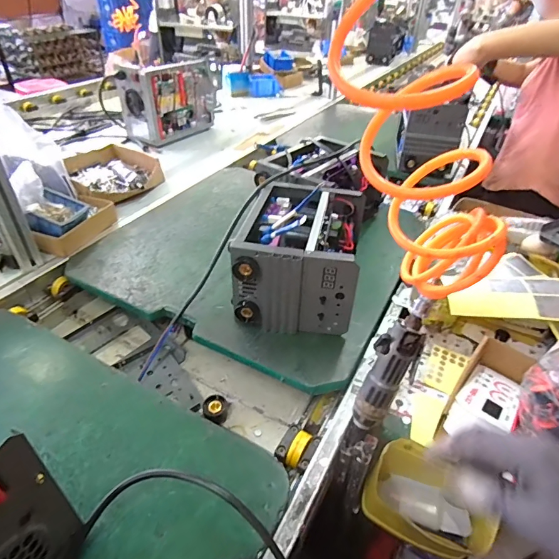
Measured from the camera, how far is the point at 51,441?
497mm

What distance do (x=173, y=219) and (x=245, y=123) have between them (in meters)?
0.70

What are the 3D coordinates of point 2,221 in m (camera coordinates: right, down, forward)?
(-0.486, -0.102, 0.699)

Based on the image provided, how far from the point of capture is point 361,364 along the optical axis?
603 mm

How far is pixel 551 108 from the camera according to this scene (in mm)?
1092

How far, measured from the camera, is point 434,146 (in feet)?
3.60

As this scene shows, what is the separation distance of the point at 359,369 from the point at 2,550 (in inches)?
17.39

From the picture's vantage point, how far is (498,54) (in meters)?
1.08

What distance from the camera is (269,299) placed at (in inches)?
24.35

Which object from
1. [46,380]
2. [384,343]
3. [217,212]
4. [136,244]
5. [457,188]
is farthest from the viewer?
[217,212]

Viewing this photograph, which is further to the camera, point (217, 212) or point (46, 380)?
point (217, 212)

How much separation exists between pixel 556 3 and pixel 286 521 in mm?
1418

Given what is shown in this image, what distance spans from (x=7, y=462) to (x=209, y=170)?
0.95 metres

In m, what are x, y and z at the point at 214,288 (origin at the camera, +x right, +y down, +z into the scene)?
(-0.121, 0.017, 0.735)

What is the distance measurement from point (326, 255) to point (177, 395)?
0.33m

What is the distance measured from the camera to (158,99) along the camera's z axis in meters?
1.22

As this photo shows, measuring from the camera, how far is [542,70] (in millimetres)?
1075

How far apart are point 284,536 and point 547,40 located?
1.25 metres

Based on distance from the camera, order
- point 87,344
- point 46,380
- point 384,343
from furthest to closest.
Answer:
point 87,344
point 46,380
point 384,343

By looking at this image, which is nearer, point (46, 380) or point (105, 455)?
point (105, 455)

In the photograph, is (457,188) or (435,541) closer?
(457,188)

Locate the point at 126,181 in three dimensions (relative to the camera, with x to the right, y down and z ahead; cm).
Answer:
(-38.3, -24.6, 100.2)

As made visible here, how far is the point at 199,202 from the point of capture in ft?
3.26
